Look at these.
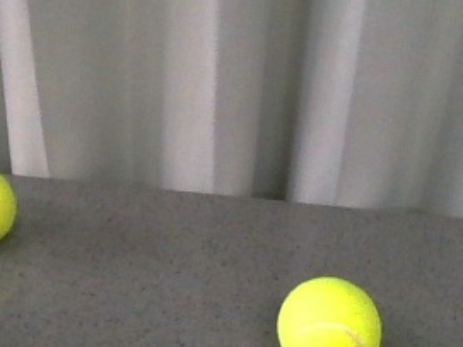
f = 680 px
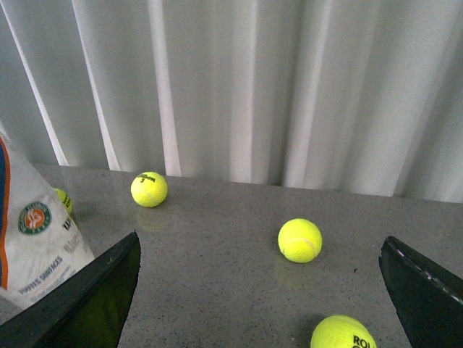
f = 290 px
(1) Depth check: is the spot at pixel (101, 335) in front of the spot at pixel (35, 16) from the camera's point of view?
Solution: yes
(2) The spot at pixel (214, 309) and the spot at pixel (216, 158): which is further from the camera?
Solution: the spot at pixel (216, 158)
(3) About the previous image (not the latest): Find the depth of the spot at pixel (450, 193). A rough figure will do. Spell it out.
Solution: six hundred eighty-four millimetres
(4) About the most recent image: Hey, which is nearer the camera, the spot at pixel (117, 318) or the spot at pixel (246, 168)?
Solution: the spot at pixel (117, 318)
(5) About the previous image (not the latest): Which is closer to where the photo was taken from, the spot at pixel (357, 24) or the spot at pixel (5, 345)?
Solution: the spot at pixel (5, 345)
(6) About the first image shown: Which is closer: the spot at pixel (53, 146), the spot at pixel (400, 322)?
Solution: the spot at pixel (400, 322)
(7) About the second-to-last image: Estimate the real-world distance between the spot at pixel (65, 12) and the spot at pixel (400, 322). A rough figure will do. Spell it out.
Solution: three hundred eighty-one millimetres
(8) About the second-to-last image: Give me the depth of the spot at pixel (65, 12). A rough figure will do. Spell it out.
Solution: five hundred ninety-four millimetres
